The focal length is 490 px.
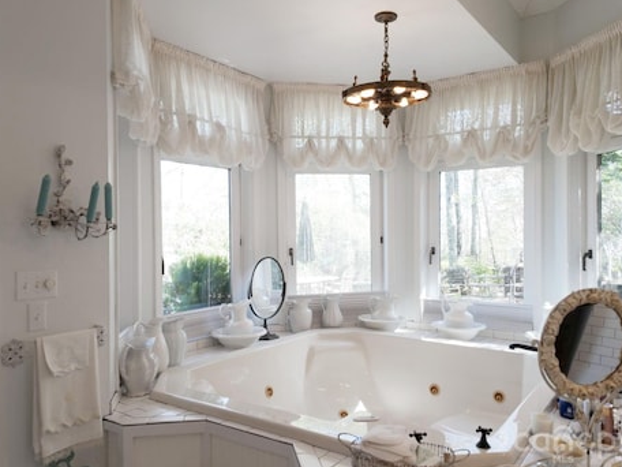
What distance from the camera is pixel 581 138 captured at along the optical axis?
282 cm

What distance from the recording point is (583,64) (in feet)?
9.29

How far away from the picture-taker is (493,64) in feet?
10.7

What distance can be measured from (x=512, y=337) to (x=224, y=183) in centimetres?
227

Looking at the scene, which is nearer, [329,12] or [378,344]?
[329,12]

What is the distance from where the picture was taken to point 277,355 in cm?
319

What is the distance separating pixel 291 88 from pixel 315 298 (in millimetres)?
1575

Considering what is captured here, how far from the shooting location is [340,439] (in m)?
1.81

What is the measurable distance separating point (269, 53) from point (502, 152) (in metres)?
1.68

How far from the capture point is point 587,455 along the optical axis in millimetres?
1442

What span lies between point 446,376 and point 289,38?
2.35 meters

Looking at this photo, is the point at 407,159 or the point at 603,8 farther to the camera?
the point at 407,159

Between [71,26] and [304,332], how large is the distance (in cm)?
235

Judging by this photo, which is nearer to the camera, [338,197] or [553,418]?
[553,418]

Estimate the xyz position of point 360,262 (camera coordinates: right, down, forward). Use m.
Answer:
(0.40, 0.23, 3.87)

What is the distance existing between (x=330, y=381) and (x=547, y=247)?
5.69ft

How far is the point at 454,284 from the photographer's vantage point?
3.70 m

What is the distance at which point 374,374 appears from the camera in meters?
3.48

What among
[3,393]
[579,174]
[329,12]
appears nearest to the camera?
[3,393]

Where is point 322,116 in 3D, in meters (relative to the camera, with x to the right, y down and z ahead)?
(0.09, -0.86, 3.61)

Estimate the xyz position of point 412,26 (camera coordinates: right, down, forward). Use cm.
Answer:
(55, -112, 265)

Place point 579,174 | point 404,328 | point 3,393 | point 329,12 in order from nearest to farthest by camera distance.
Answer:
point 3,393 < point 329,12 < point 579,174 < point 404,328

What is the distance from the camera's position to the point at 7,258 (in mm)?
1825
